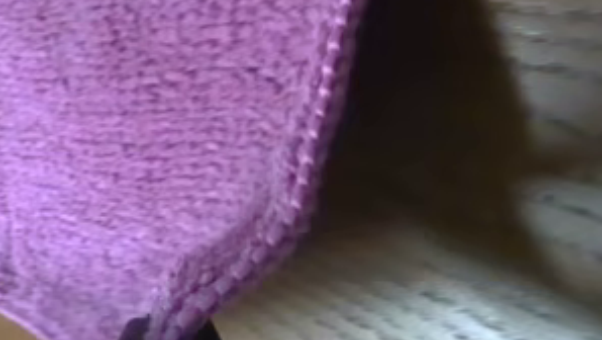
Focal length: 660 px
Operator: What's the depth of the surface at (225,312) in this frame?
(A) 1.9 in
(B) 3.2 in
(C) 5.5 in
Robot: C
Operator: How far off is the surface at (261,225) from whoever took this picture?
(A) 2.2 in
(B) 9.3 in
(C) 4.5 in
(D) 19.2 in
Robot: C
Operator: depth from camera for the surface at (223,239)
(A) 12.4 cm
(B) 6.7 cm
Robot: A
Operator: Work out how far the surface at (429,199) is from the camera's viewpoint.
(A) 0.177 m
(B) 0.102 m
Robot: B
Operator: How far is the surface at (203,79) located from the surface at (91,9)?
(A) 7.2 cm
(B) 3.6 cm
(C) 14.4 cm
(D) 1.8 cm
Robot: B
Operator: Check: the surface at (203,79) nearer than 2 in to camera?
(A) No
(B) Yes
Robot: A
